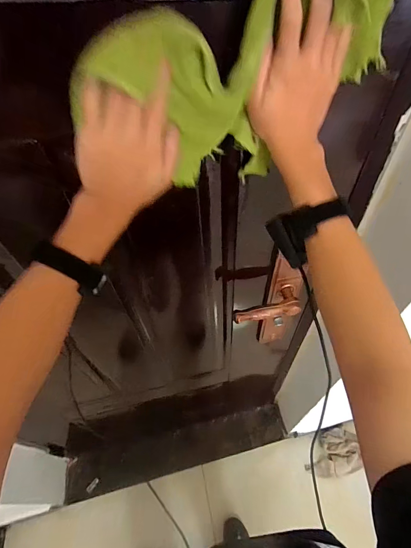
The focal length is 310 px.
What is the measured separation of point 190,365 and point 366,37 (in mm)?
1214

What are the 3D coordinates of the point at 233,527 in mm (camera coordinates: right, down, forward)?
(113, 1016, 1211)

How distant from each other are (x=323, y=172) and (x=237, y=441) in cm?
140.6

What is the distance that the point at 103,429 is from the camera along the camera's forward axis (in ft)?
4.522

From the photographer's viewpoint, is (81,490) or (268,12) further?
(81,490)

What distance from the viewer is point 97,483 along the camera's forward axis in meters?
1.348

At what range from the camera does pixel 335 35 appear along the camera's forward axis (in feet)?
0.903

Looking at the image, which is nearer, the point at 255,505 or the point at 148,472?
the point at 255,505

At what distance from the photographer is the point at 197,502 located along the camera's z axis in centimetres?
128.3

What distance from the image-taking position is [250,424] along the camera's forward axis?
1.405 metres

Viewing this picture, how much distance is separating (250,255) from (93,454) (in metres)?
1.117

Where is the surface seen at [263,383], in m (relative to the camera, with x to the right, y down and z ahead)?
(0.265, 0.504, 1.377)

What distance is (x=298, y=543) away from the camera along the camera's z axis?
0.479 meters

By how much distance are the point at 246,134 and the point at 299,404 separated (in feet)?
3.908

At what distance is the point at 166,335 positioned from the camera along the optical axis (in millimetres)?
1323

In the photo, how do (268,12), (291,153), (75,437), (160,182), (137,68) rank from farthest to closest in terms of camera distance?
(75,437), (160,182), (291,153), (137,68), (268,12)

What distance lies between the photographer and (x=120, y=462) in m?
1.399

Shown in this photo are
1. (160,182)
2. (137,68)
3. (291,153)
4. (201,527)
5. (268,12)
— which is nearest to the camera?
(268,12)

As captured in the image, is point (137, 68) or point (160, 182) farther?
point (160, 182)

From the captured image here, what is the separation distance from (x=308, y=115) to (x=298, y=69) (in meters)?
0.043

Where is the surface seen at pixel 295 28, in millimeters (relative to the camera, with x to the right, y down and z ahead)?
(79, -212, 268)

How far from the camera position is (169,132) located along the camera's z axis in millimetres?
334

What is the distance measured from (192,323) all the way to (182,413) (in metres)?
0.455
